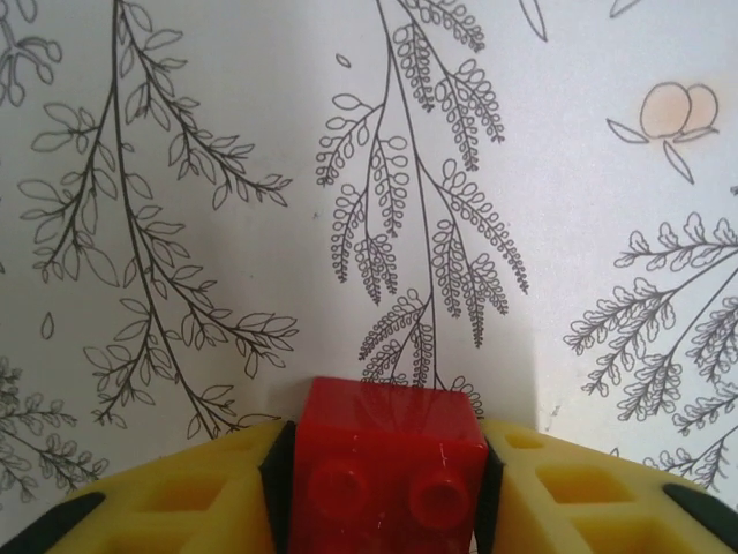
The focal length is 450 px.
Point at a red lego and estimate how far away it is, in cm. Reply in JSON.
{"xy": [389, 456], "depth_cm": 7.4}
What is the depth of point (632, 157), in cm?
8.0
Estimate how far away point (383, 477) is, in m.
0.075
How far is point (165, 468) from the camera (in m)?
0.071
